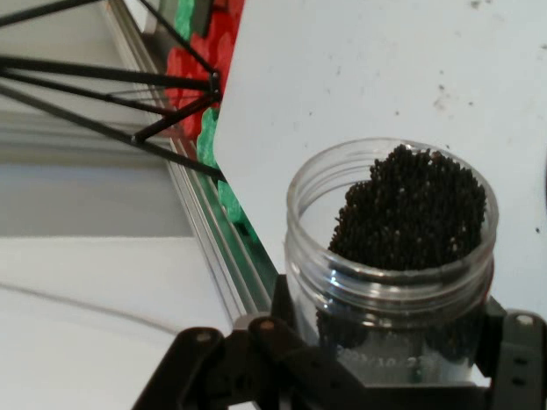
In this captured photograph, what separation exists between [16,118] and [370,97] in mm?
775

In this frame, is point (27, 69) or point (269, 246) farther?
point (27, 69)

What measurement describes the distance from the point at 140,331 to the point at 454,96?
1.858ft

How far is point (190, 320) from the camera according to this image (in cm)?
81.9

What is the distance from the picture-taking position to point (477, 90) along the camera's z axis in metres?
0.381

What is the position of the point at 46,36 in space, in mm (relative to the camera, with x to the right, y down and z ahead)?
(-664, -493, 1568)

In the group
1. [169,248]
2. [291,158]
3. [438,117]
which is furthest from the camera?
[169,248]

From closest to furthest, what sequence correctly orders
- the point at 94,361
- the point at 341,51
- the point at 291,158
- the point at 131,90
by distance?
1. the point at 341,51
2. the point at 291,158
3. the point at 94,361
4. the point at 131,90

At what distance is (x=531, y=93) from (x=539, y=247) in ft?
0.322

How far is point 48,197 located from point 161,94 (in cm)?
42.0

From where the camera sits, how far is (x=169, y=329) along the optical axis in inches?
31.08

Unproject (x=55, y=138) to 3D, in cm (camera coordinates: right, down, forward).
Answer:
(-42.3, -13.0, 104.2)

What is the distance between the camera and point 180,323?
808 millimetres

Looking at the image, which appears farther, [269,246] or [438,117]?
[269,246]

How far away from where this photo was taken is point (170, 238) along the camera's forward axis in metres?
0.966

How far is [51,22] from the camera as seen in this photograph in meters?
1.657

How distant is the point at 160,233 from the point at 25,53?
806mm

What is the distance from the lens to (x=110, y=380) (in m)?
0.697

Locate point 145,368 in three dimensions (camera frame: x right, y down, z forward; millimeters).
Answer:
(-175, 223, 728)

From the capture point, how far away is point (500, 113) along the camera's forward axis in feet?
1.196

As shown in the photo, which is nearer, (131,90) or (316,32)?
(316,32)

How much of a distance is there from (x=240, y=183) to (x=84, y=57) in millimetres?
1011

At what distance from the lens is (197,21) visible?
103.7 centimetres
